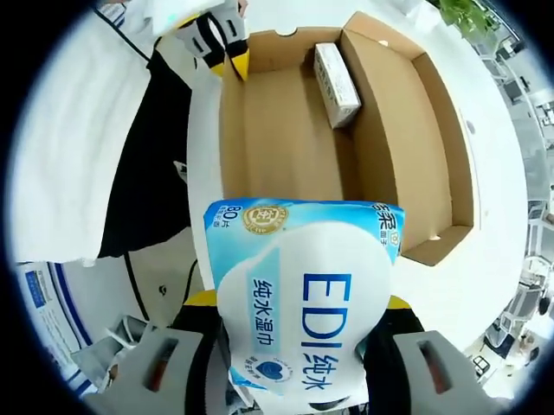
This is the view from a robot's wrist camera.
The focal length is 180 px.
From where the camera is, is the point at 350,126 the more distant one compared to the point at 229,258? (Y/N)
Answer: Y
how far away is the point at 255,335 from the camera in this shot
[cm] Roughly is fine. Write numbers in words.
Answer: six centimetres
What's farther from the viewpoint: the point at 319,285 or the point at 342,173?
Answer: the point at 342,173
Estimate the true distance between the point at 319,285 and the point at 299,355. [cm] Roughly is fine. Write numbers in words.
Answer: four centimetres
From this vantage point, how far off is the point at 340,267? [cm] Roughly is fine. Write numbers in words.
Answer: six centimetres
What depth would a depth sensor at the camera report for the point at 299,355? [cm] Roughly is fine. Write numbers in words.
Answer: six centimetres
